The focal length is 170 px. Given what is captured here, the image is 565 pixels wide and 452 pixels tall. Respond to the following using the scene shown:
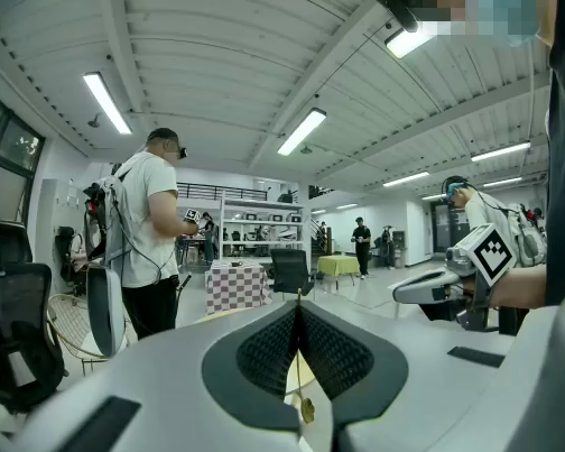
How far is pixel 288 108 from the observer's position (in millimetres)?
2065

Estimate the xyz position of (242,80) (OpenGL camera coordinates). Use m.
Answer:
(-0.548, 1.859, -1.745)

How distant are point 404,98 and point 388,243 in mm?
4943

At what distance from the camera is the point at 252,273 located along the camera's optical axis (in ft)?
6.560

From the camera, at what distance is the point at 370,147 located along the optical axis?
126.38 inches

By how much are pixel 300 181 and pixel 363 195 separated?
2.614 metres

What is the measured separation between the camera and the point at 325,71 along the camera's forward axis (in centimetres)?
154.2

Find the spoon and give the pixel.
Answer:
(305, 409)

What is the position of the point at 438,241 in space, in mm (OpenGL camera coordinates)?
(5990, -655, -4980)

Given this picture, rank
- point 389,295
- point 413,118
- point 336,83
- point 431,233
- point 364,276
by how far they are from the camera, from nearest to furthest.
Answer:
point 336,83 < point 413,118 < point 389,295 < point 364,276 < point 431,233

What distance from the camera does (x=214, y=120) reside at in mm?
2518

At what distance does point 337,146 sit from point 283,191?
11.181ft

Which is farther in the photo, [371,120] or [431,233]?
[431,233]

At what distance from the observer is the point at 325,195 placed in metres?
6.476

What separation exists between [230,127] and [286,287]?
2901 millimetres

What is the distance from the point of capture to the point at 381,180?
5.273 metres

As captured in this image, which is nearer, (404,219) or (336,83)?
(336,83)

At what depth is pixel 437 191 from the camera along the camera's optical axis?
15.455 ft
